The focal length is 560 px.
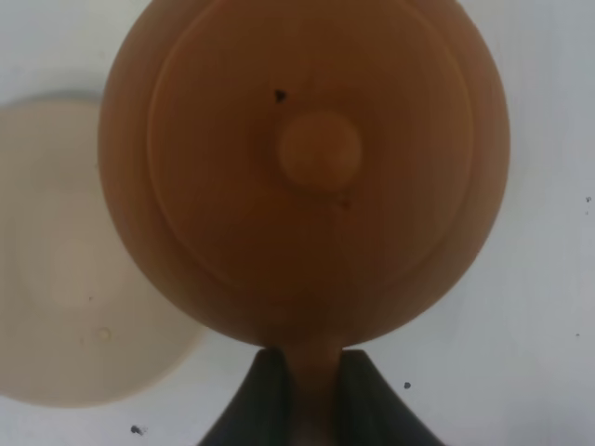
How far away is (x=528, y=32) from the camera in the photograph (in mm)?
196

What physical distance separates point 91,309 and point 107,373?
0.076ft

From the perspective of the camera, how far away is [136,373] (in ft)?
0.665

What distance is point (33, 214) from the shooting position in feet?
0.642

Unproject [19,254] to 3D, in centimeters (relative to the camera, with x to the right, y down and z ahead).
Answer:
(-9.5, 1.1, 19.6)

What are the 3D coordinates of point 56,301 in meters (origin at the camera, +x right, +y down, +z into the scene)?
(-0.083, 0.028, 0.199)

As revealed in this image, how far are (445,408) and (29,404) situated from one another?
15.6 centimetres

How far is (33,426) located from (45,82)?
128 mm

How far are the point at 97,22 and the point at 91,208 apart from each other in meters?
0.064

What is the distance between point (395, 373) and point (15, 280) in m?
0.140

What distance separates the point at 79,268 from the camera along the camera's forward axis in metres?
0.198

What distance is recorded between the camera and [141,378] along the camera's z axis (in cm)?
20.3

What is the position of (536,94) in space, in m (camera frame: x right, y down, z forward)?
(0.084, -0.045, 0.198)

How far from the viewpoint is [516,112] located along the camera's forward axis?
19.9 cm

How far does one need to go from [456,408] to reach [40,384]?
0.151 metres

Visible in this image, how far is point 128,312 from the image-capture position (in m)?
0.200

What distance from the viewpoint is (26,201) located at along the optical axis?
0.640ft

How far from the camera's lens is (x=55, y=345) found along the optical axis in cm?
20.0
